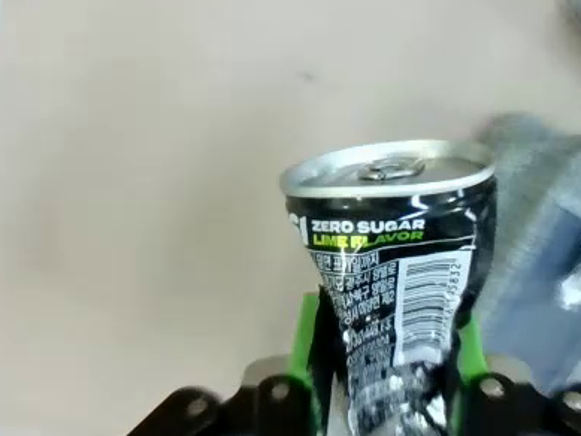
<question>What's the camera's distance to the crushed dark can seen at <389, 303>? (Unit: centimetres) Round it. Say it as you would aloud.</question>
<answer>eleven centimetres</answer>
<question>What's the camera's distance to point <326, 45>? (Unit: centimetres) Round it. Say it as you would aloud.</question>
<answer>twenty-eight centimetres</answer>
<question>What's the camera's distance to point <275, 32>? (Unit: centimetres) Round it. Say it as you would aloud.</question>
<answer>twenty-eight centimetres</answer>
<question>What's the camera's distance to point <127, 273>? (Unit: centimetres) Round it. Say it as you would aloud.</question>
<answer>thirty-one centimetres</answer>
